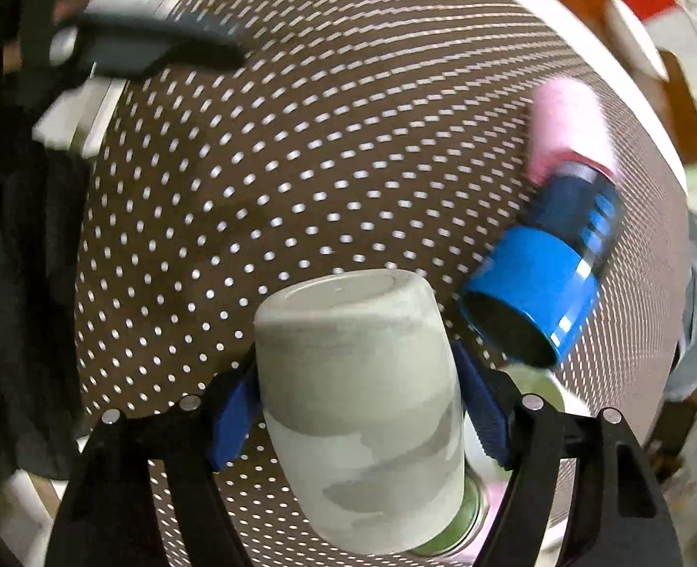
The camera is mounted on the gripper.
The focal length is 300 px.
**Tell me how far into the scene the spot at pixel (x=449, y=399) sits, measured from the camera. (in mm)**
90

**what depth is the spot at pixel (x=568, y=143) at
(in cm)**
11.7

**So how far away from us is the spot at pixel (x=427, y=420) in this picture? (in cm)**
8.3

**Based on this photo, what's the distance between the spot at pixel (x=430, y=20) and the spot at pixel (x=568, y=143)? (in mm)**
107

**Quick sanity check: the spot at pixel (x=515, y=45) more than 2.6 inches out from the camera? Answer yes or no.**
Yes

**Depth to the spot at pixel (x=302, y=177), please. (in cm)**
11.6

